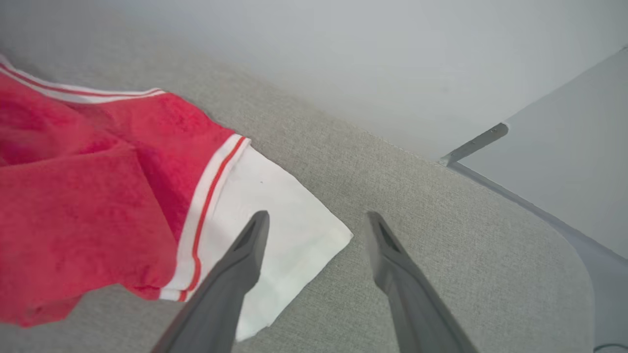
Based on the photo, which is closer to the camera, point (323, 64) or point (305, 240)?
point (305, 240)

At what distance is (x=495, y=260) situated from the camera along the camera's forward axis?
0.732 feet

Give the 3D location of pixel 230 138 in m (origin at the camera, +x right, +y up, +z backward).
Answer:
(-0.079, 0.052, -0.225)

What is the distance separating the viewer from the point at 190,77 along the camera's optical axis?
0.257 metres

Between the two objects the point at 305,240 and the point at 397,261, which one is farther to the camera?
the point at 305,240

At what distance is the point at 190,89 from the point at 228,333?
0.259m

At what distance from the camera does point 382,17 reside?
0.942ft

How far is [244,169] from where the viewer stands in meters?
0.218

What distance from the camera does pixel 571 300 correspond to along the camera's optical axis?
0.221m

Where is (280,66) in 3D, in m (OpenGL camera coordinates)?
(-0.061, 0.221, -0.417)

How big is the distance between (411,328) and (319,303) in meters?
0.136

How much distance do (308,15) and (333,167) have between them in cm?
23.1

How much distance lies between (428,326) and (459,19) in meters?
0.325

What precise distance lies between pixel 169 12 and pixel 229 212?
0.414 m

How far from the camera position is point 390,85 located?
365 millimetres

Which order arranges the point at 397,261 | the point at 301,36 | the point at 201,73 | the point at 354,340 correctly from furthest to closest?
the point at 301,36, the point at 201,73, the point at 354,340, the point at 397,261

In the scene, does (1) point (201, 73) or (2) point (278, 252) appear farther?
(1) point (201, 73)

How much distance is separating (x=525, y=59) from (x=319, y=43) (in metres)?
0.255

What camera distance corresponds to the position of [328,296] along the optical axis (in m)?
0.189

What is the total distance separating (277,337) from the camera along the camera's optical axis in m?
0.175

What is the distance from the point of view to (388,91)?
0.376 meters

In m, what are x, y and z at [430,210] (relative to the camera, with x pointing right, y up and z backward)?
(0.110, -0.015, -0.233)

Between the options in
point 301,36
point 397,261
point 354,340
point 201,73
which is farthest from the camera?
point 301,36
